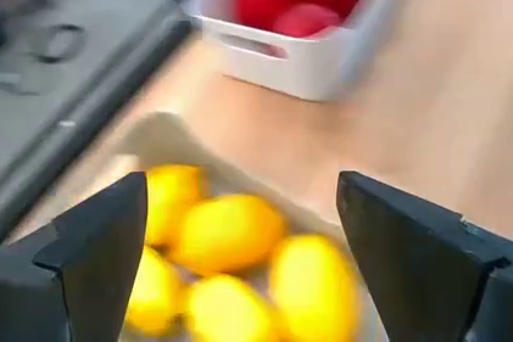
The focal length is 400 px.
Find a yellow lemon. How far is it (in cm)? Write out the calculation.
Pixel: (230, 317)
Edge pixels: (187, 308), (271, 308)
Size in the image = 271 − 187 = 84 px
Real size ≈ 5.2 cm
Distance = focal length × real size ÷ size in the image = 400 × 5.2 ÷ 84 = 24.8 cm
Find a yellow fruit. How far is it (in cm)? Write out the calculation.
Pixel: (314, 287)
Edge pixels: (269, 288), (357, 288)
Size in the image = 357 − 269 = 88 px
Real size ≈ 5.0 cm
Distance = focal length × real size ÷ size in the image = 400 × 5.0 ÷ 88 = 22.7 cm
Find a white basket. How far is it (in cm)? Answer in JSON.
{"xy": [317, 67], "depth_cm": 31.2}
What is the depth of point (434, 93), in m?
0.322
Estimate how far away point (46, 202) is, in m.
0.375
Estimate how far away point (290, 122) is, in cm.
34.9
